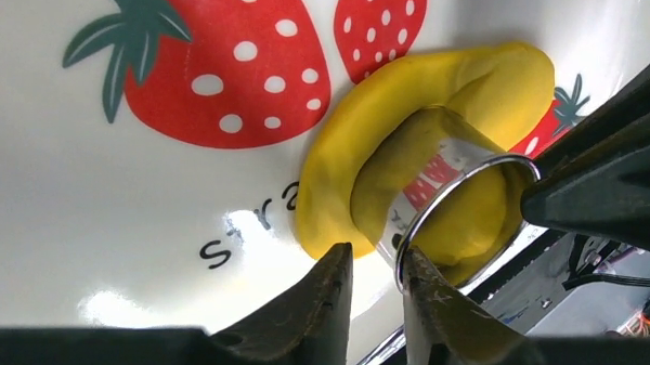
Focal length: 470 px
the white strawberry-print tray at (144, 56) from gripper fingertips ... 3.4 inches.
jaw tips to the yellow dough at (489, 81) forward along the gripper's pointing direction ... 2.3 inches.
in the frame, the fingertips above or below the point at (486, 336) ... Above.
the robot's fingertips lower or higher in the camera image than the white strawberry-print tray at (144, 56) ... Lower.
